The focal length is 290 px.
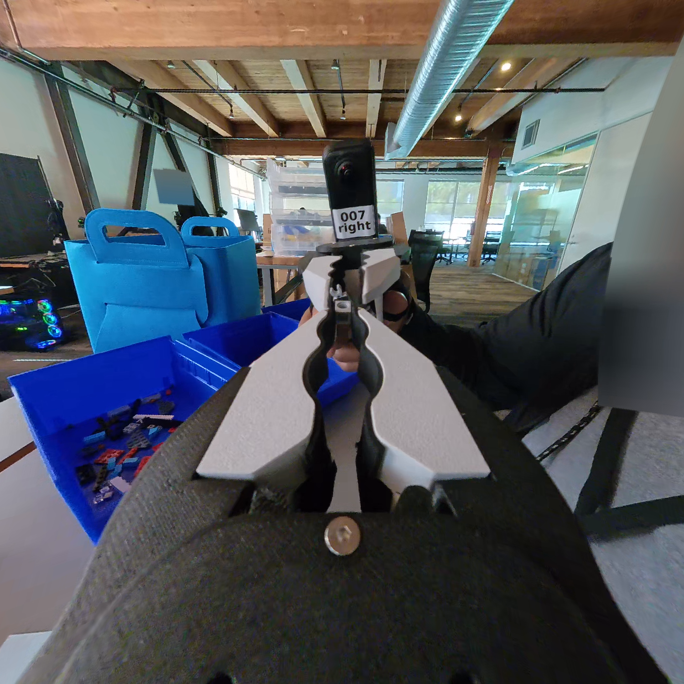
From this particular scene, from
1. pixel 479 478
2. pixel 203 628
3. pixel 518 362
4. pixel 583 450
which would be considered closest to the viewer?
pixel 203 628

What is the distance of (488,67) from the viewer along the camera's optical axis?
4210 mm

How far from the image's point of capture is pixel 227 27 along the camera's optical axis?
9.431 feet

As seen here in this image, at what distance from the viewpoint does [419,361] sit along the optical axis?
3.82 inches

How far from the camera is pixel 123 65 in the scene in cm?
407.4

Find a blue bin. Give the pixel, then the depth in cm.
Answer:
(111, 373), 48.1 cm

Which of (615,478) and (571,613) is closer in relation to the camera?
(571,613)

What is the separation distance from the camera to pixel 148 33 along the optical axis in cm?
292.5

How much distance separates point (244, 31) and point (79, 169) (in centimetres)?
288.9

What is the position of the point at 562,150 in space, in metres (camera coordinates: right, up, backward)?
(3.693, 3.209, -4.810)

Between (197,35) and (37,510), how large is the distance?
433.8cm

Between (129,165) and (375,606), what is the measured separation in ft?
22.319

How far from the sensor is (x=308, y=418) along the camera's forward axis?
0.254 ft

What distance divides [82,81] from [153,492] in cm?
647.3

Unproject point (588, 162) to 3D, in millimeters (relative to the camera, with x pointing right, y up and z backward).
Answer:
(3684, 2673, -4285)

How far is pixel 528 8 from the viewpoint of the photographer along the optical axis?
2.697m

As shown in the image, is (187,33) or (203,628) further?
(187,33)

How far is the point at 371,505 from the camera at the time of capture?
1.082 ft
